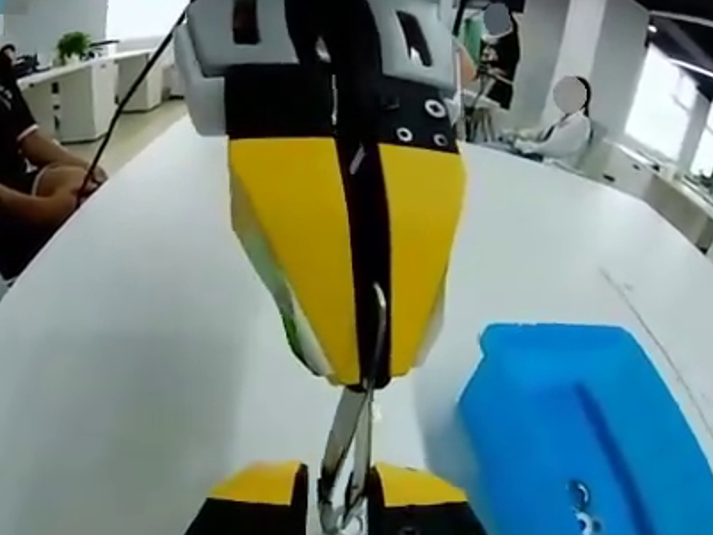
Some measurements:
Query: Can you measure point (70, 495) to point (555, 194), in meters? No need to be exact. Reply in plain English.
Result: The distance of point (70, 495) from point (555, 194) is about 0.70 m.
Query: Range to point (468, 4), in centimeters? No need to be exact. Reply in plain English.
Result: Along the camera's viewing axis, point (468, 4) is 152 cm out.
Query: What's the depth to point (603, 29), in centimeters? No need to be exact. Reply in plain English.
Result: In camera coordinates, point (603, 29) has a depth of 266 cm.
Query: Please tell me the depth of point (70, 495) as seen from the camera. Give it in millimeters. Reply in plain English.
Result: Point (70, 495) has a depth from the camera of 104 mm.
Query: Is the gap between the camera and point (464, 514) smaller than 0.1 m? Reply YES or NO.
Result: YES
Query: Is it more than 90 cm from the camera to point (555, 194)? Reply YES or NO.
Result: NO
